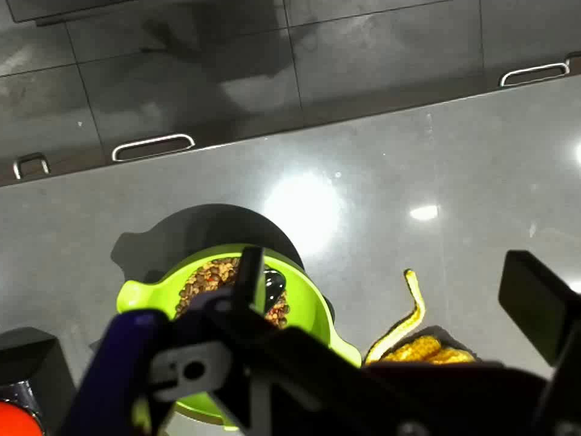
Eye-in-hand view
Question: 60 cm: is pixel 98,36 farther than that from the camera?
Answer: Yes

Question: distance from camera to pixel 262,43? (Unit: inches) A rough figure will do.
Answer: I'd say 47 in.

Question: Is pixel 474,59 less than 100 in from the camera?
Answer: Yes

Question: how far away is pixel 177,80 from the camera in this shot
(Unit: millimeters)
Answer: It's roughly 1211 mm from the lens.

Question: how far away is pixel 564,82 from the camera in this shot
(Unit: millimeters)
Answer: Depth: 498 mm.

